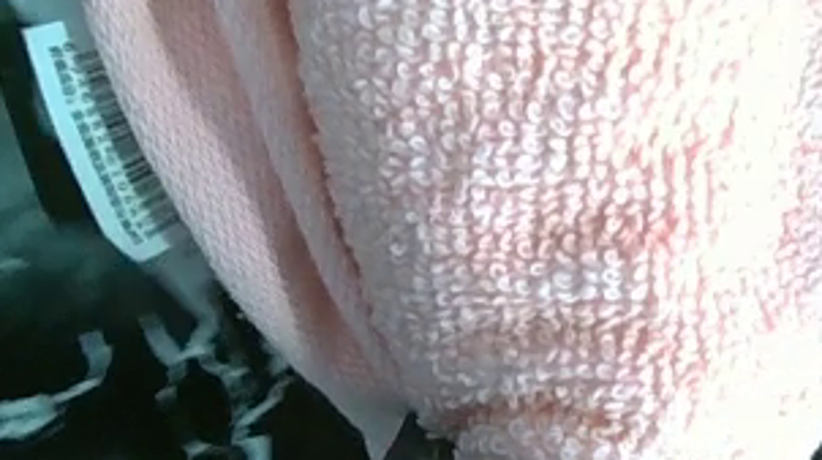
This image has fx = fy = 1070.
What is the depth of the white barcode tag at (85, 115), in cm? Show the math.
True size ≈ 3.0 cm
Edge pixels: (41, 25), (155, 257)
Size in the image = √((155 - 41)² + (257 - 25)²) = 258 px
Depth = focal length · true size / size in the image = 1070 · 3.0 / 258 = 12.4 cm
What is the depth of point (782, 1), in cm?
10.5
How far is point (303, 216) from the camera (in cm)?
11.8
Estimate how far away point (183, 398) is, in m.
0.143
